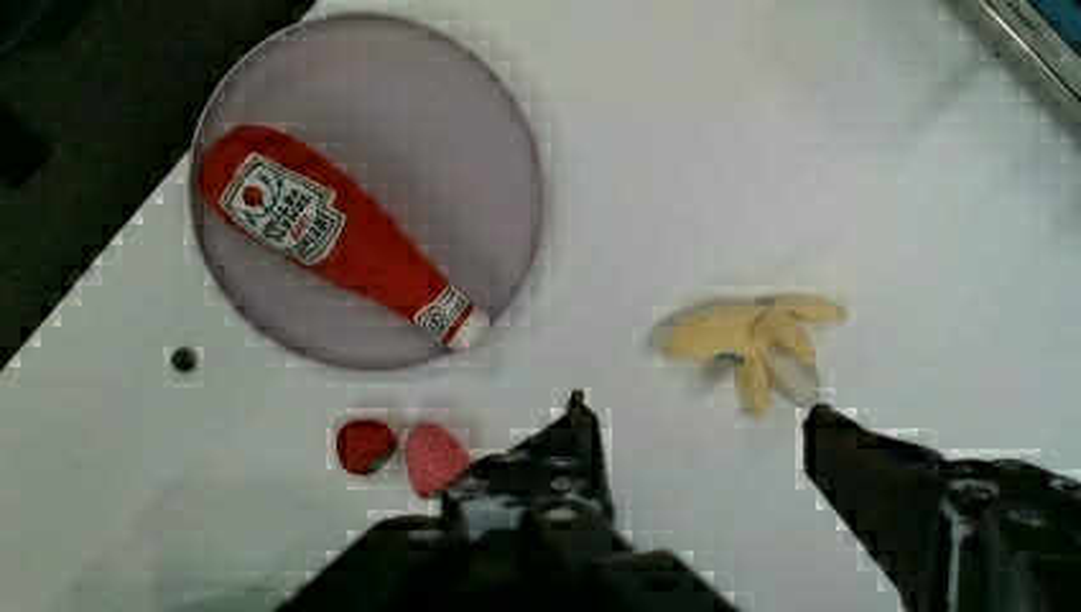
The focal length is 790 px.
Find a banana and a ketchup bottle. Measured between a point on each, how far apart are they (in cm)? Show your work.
Banana: pixel (750, 342), depth ≈ 57.6 cm
Ketchup bottle: pixel (332, 235), depth ≈ 51.7 cm
Offset across the image ≈ 29.8 cm
Depth offset = 57.6 - 51.7 = 5.9 cm
Total distance = √(offset across the image² + depth offset²) = √(29.8² + 5.9²) = 30.4 cm
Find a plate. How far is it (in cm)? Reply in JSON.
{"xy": [478, 141], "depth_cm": 57.9}
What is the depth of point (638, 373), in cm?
58.1
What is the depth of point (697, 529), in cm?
57.5
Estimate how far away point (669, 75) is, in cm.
58.9
